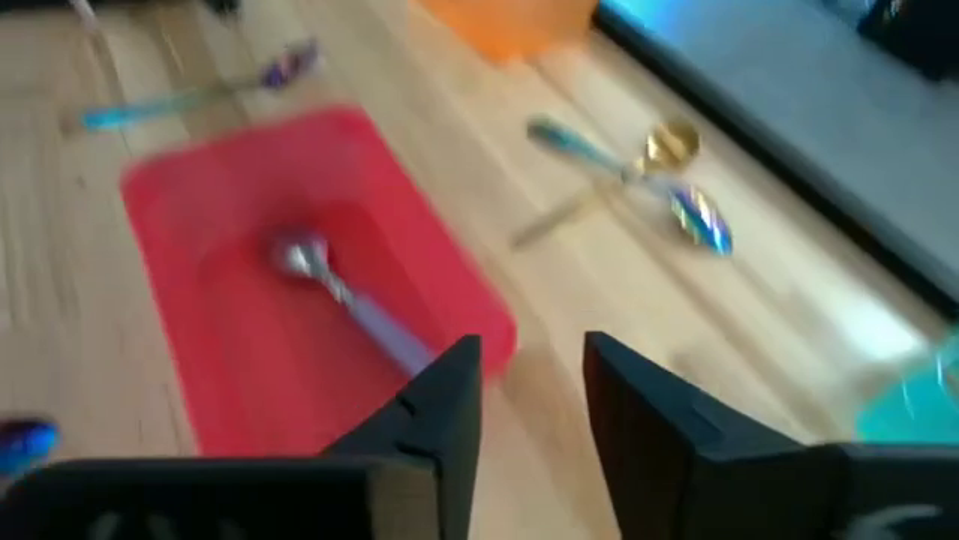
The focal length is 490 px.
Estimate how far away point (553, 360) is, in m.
0.27
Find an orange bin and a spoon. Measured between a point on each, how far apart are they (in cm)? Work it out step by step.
Orange bin: pixel (511, 29), depth ≈ 39.8 cm
Spoon: pixel (285, 69), depth ≈ 38.4 cm
Gap in the image plane ≈ 18.5 cm
Depth gap = 39.8 - 38.4 = 1.4 cm
Distance = √(gap in the image plane² + depth gap²) = √(18.5² + 1.4²) = 18.6 cm
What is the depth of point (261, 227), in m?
0.30
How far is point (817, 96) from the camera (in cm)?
200.9
